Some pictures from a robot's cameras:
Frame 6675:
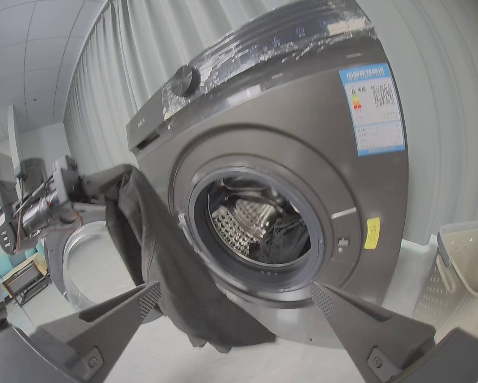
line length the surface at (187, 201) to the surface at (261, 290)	299 mm.
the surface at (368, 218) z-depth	197 mm.
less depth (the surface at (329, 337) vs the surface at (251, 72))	The surface at (251, 72).
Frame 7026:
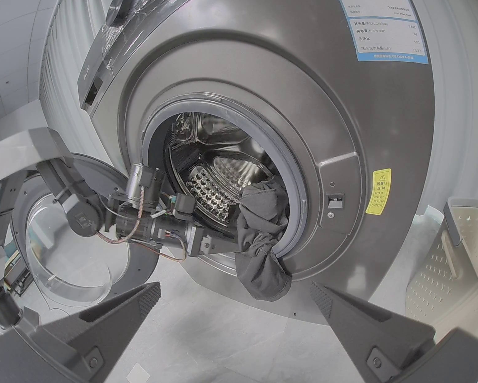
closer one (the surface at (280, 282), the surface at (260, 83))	The surface at (260, 83).
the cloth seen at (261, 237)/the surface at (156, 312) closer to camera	The cloth seen at (261, 237).
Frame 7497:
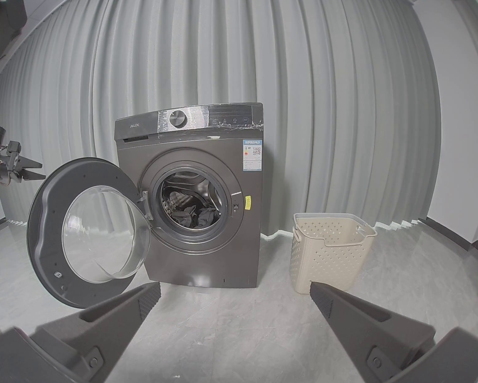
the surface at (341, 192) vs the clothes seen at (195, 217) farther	The surface at (341, 192).
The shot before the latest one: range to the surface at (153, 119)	216 mm.
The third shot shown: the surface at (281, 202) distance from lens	1227 mm.
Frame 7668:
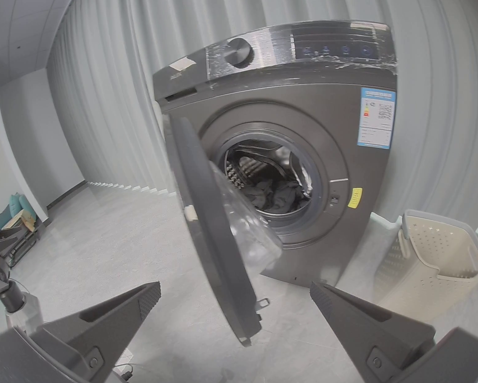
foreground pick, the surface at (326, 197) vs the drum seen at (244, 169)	The surface at (326, 197).
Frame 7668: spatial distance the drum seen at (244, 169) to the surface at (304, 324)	720 mm.
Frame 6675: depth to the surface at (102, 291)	917 mm.
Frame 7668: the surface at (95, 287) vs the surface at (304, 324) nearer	The surface at (304, 324).
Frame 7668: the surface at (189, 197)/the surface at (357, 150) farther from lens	The surface at (357, 150).
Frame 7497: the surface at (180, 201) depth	923 mm.
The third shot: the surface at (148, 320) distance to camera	519 mm.
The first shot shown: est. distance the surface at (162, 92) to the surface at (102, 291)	1551 mm.
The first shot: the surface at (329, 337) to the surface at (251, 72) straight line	642 mm.
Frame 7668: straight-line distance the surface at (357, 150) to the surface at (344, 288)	606 mm.
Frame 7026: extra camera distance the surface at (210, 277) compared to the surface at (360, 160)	347 mm.
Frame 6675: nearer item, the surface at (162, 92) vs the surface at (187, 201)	The surface at (162, 92).
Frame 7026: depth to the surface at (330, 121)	131 mm.
